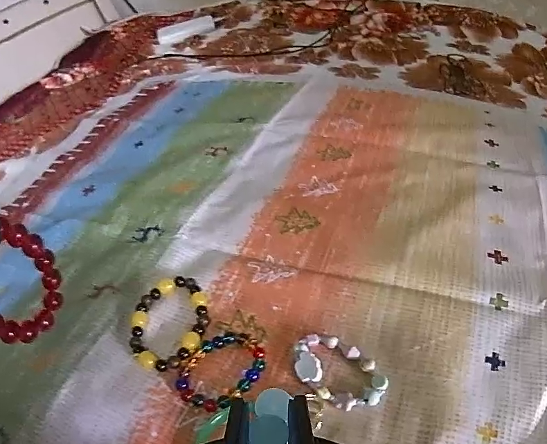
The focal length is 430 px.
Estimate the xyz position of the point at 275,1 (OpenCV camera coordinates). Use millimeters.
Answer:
(4, -570, 982)

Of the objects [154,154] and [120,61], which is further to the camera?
[120,61]

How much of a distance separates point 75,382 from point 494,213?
1.354 feet

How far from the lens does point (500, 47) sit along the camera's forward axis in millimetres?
739

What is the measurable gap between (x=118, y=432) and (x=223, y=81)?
0.620 metres

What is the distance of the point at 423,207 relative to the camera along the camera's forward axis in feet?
1.340

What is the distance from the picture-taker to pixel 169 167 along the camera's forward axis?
516 mm

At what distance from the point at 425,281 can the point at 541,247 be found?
13.8cm

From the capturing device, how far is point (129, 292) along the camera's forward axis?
0.354 meters

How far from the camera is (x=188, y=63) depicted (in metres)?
0.834

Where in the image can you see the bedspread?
[414,247]

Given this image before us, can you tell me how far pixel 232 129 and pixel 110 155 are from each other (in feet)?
0.574

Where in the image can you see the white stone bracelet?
(338, 375)

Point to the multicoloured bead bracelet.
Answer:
(221, 371)

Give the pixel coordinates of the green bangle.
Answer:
(215,424)

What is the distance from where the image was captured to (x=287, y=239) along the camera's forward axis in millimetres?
392

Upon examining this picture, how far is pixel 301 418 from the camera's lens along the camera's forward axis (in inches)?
3.94

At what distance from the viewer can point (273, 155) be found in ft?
1.673

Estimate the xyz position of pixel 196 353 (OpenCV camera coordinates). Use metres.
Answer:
(-0.057, 0.095, 0.297)

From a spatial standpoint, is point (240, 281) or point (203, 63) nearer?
point (240, 281)

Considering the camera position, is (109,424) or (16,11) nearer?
(109,424)
